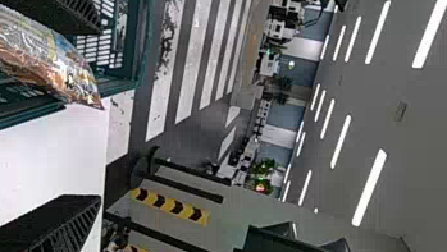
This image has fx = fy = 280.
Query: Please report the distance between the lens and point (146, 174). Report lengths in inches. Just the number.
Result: 105
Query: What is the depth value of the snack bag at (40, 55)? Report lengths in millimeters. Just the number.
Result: 250
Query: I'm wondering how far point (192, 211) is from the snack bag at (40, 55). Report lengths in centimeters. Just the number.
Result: 252
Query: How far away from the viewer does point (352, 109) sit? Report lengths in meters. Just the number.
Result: 6.17
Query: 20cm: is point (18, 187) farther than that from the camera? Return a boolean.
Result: True
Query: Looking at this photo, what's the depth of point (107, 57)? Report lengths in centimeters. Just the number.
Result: 48
